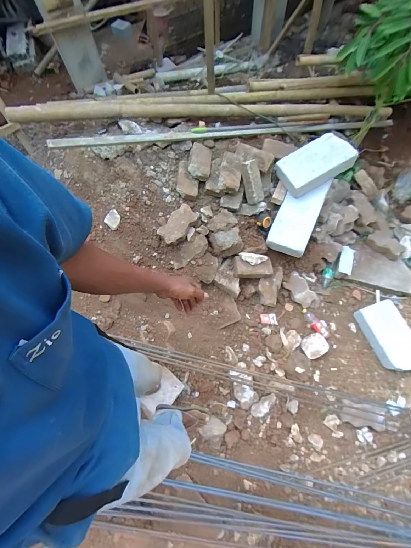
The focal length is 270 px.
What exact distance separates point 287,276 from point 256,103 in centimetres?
118.3

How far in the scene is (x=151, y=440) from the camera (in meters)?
0.606

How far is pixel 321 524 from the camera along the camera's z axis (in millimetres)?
1138

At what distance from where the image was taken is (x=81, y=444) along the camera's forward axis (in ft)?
1.089

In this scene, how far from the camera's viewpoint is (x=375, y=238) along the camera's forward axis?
1.879 m

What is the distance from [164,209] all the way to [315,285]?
1.053 meters

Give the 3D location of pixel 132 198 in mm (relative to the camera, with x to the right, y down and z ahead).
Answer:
(-375, -387, 1398)

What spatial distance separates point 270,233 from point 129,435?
1.205m

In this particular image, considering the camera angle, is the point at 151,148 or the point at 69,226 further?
the point at 151,148

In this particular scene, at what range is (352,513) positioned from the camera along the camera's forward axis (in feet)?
4.036

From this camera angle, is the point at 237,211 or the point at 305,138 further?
the point at 305,138

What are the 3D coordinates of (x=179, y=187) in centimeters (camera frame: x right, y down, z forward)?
(-13.6, -45.4, 143.1)

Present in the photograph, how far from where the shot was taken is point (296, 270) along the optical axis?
5.373 feet

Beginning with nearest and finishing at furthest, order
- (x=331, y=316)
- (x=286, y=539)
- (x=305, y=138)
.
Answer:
1. (x=286, y=539)
2. (x=331, y=316)
3. (x=305, y=138)

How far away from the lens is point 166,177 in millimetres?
1447

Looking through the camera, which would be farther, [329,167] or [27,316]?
[329,167]

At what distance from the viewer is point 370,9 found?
141.2 centimetres

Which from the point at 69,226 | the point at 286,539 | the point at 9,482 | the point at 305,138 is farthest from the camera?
the point at 305,138

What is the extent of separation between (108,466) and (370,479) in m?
1.484

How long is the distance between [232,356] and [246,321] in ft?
0.730

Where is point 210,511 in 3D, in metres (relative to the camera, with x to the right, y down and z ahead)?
(0.022, 0.955, 1.099)

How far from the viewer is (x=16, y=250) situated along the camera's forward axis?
0.720 feet

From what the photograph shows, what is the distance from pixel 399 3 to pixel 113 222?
1.695 meters
